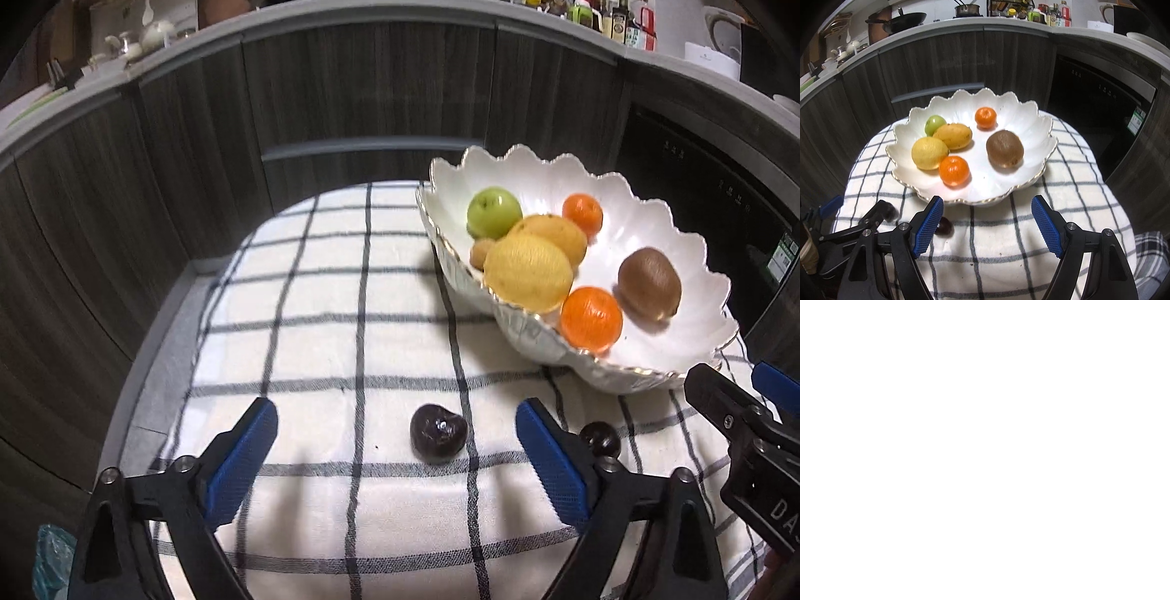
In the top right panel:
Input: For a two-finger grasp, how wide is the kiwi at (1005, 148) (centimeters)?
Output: Around 5.6 centimeters
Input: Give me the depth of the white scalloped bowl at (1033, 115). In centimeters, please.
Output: Around 26.4 centimeters
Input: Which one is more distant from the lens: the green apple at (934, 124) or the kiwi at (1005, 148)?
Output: The green apple
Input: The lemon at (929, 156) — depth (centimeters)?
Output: Around 20.5 centimeters
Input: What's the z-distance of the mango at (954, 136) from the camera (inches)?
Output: Around 9.5 inches
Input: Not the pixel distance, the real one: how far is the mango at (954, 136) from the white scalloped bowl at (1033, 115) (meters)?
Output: Around 0.158 meters
